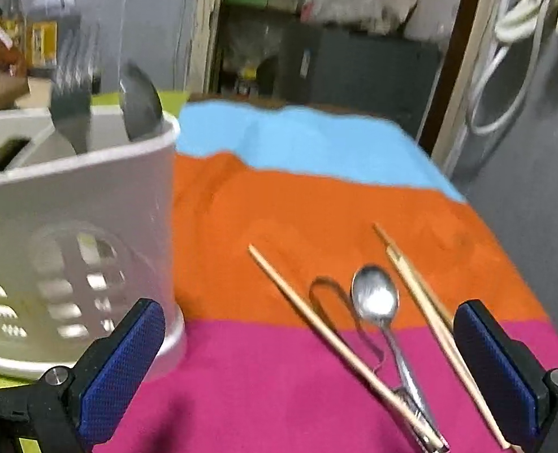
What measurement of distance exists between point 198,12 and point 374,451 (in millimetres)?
779

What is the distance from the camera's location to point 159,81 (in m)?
0.702

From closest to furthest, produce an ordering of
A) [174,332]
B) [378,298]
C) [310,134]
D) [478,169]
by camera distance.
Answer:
1. [174,332]
2. [378,298]
3. [310,134]
4. [478,169]

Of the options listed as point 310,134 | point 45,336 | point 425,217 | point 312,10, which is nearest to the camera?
point 45,336

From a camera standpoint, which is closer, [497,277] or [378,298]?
[378,298]

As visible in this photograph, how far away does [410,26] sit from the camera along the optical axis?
1330mm

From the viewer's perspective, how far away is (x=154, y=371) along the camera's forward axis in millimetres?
167

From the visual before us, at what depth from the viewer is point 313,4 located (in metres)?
1.078

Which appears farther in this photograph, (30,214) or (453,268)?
(453,268)

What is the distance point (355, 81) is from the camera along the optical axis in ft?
3.661

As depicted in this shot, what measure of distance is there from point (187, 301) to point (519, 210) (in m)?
0.888

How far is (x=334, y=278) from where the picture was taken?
0.841ft

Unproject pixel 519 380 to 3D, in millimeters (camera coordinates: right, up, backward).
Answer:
(55, -38, -61)

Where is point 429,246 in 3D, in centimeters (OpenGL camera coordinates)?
(14.1, -2.0, -30.3)

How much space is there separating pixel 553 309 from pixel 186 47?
105.5 centimetres

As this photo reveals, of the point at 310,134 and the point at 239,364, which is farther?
the point at 310,134

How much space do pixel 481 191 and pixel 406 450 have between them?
0.964 metres

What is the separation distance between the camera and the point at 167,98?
18.97 inches

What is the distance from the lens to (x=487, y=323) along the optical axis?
0.084 m

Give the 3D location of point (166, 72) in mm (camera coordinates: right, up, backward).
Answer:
(-257, 339, -692)

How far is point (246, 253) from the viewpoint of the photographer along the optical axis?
0.858ft

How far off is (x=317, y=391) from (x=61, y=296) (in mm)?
140

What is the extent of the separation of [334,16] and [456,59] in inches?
19.90
